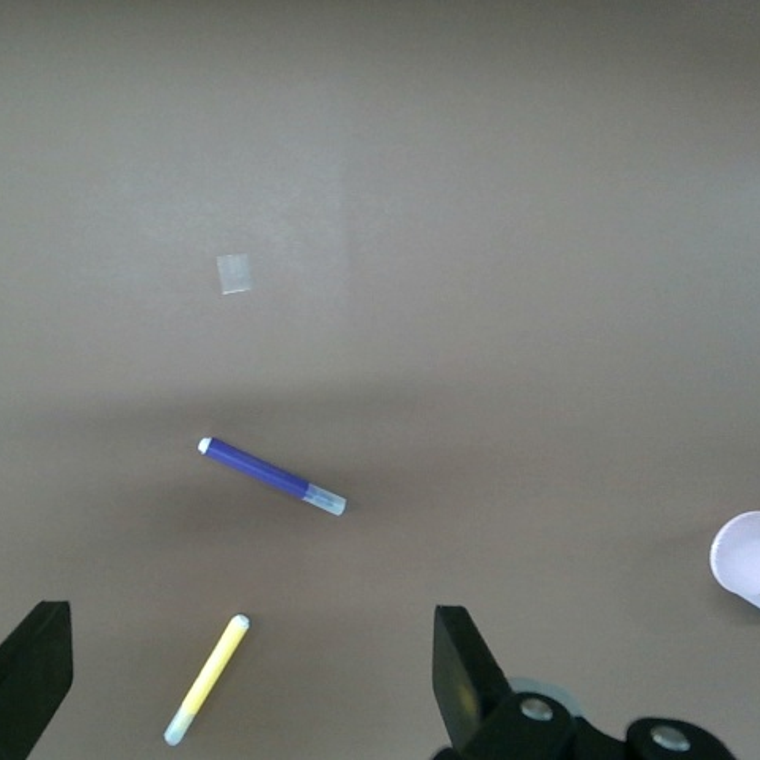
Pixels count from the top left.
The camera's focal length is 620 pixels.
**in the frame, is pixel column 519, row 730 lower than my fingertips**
yes

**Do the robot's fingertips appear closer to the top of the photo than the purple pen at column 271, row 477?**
no

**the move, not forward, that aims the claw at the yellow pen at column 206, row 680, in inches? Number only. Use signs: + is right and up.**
(-2.6, -8.8)

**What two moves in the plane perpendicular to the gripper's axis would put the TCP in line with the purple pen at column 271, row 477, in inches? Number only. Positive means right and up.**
(-0.3, -1.8)

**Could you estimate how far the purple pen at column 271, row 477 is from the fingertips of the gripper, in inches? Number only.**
14.0

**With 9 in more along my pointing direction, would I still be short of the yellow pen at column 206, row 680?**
yes

